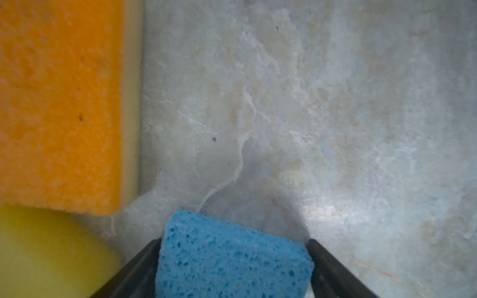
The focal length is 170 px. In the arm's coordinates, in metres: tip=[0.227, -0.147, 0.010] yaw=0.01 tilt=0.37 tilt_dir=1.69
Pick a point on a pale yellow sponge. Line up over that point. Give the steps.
Pale yellow sponge: pixel (55, 261)
Going straight down, the gripper lands at: (233, 249)
Gap right in the image: about -0.081 m
Gap up in the image: about 0.006 m, ignoring height (the point only appears below the landing spot because of the viewpoint)
Image right, in the arm's axes = (cos(yaw), sin(yaw)) = (cos(0.01), sin(0.01)) = (1.000, 0.010)
Image up, in the arm's axes = (-sin(yaw), cos(yaw)) = (-0.010, 1.000)
Move = gap right * image right + gap up * image up = -0.081 * (1.000, 0.010) + 0.006 * (-0.010, 1.000) = (-0.081, 0.005) m
New position = tip + move = (0.227, -0.147) + (-0.081, 0.005) = (0.146, -0.142) m
Distance to move = sqrt((-0.081)^2 + 0.005^2) = 0.081 m
Lined up before moving (within 0.02 m)? 0.081 >= 0.02, so no
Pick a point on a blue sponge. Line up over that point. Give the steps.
Blue sponge: pixel (221, 260)
Going straight down, the gripper lands at: (233, 249)
Gap right in the image: about -0.005 m
Gap up in the image: about 0.007 m, ignoring height (the point only appears below the landing spot because of the viewpoint)
Image right, in the arm's axes = (cos(yaw), sin(yaw)) = (cos(0.01), sin(0.01)) = (1.000, 0.010)
Image up, in the arm's axes = (-sin(yaw), cos(yaw)) = (-0.010, 1.000)
Move = gap right * image right + gap up * image up = -0.005 * (1.000, 0.010) + 0.007 * (-0.010, 1.000) = (-0.005, 0.007) m
New position = tip + move = (0.227, -0.147) + (-0.005, 0.007) = (0.222, -0.140) m
Distance to move = sqrt((-0.005)^2 + 0.007^2) = 0.009 m
Lined up before moving (within 0.02 m)? 0.009 < 0.02, so yes
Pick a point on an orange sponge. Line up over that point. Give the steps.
Orange sponge: pixel (70, 44)
Going straight down, the gripper lands at: (233, 249)
Gap right in the image: about -0.065 m
Gap up in the image: about 0.095 m
Image right, in the arm's axes = (cos(yaw), sin(yaw)) = (cos(0.01), sin(0.01)) = (1.000, 0.010)
Image up, in the arm's axes = (-sin(yaw), cos(yaw)) = (-0.010, 1.000)
Move = gap right * image right + gap up * image up = -0.065 * (1.000, 0.010) + 0.095 * (-0.010, 1.000) = (-0.066, 0.094) m
New position = tip + move = (0.227, -0.147) + (-0.066, 0.094) = (0.161, -0.053) m
Distance to move = sqrt((-0.066)^2 + 0.094^2) = 0.115 m
Lined up before moving (within 0.02 m)? 0.115 >= 0.02, so no
